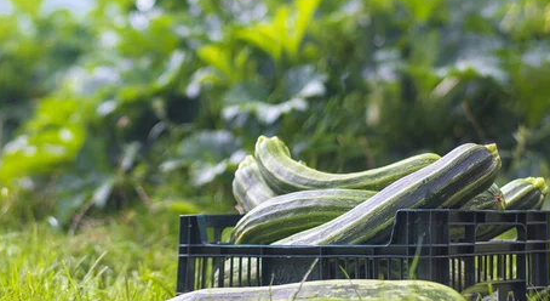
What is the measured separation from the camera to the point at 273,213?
234 cm

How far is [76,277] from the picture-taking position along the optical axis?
319cm

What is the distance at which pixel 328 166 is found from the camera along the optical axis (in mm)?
4426

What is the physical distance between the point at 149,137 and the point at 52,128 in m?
1.04

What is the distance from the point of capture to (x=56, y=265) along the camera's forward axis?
3069 millimetres

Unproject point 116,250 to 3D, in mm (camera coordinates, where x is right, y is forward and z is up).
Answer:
(-727, 3503, -459)

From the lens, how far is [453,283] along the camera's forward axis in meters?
2.08

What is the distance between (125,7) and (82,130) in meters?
1.21

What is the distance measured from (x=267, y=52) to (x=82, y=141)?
1422 mm

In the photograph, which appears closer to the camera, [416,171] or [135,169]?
[416,171]

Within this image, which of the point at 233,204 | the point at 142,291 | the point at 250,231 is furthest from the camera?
the point at 233,204

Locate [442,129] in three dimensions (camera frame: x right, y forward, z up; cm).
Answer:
(104, 478, 13)

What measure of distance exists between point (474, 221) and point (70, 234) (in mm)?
2150

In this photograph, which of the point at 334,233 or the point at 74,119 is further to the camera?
the point at 74,119

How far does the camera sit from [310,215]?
7.67 feet

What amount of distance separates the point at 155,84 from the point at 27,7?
319cm

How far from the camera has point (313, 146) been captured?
171 inches

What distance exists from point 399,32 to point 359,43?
1.09 ft

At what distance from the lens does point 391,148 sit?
190 inches

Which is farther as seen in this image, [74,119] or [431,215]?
[74,119]

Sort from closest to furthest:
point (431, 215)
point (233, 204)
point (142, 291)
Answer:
point (431, 215) → point (142, 291) → point (233, 204)

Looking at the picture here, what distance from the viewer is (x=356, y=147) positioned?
4.44m

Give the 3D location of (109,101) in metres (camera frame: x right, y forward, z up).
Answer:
(-1.14, 5.29, 0.34)
